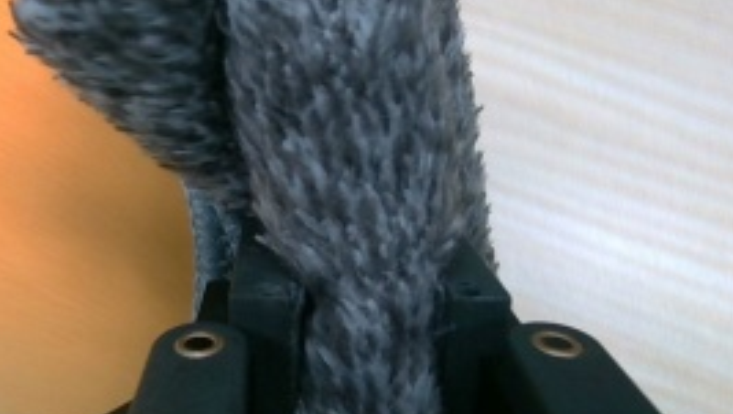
Hey, which is nearer the camera, the point at x=652, y=80 or the point at x=245, y=193? Tell me briefly. -> Looks like the point at x=245, y=193.
please estimate depth for the point at x=308, y=198
Tell me briefly. -> About 7.4 cm from the camera.
Distance of the point at x=311, y=132 from the lens? Answer in a sentence. -> The depth is 7.2 cm.
Of the point at x=476, y=286 and the point at x=544, y=122, which lies nearer to the camera? Tell me briefly. -> The point at x=476, y=286, by the look of it.
depth of the point at x=363, y=23
Tell me briefly. -> Around 7.0 cm.
